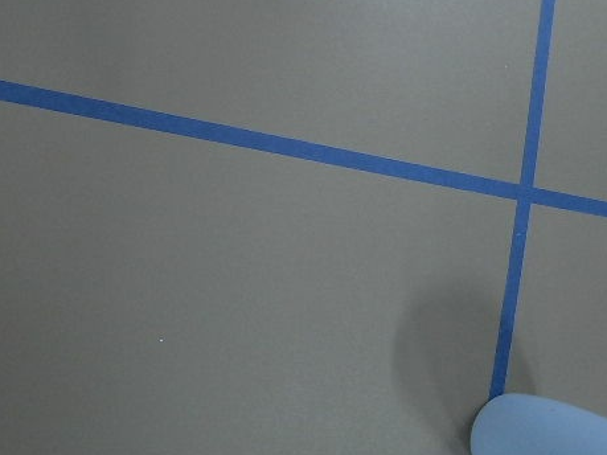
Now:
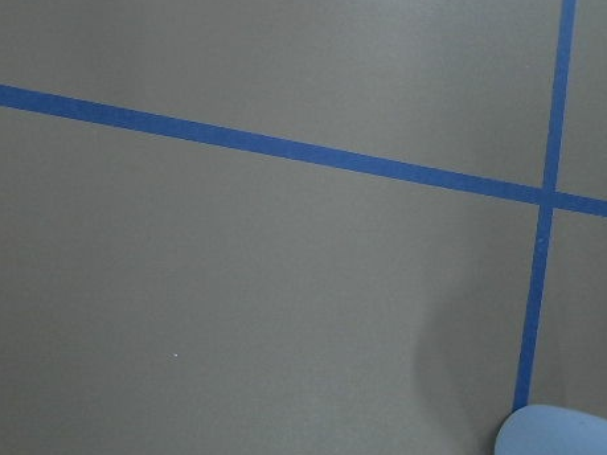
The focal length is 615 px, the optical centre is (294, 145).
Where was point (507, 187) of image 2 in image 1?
[485, 182]
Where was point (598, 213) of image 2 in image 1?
[575, 209]
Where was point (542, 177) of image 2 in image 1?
[520, 174]
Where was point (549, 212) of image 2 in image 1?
[527, 207]
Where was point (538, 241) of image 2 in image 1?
[516, 235]
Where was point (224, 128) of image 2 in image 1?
[210, 123]
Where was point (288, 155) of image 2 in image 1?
[272, 149]
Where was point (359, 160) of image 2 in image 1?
[340, 155]
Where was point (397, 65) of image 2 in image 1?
[379, 64]
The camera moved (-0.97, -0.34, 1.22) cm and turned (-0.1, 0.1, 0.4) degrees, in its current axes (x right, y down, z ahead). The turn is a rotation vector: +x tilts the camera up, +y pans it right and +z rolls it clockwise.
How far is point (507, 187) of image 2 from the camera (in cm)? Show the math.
In image 1: (485, 182)
Lens distortion: small
Corrected for the turn = (485, 182) rotated by (0.1, -0.1, -0.4) degrees = (484, 180)
Shift in x = 484 - 507 = -23 px
Pixels from centre = 484 - 294 = 190 px
Depth = (focal length · move right - pixels from centre · move ahead) / shift = (615 · (-0.97) - 190 · 1.22) / (-23) = (-596.55 - 231.8) / (-23) = -828.35 / (-23) = 36.0 cm
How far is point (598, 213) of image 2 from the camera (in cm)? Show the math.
In image 1: (575, 209)
Lens distortion: small
Corrected for the turn = (575, 209) rotated by (0.1, -0.1, -0.4) degrees = (574, 206)
Shift in x = 574 - 598 = -24 px
Pixels from centre = 574 - 294 = 280 px
Depth = (focal length · move right - pixels from centre · move ahead) / shift = (615 · (-0.97) - 280 · 1.22) / (-24) = (-596.55 - 341.6) / (-24) = -938.15 / (-24) = 39.1 cm
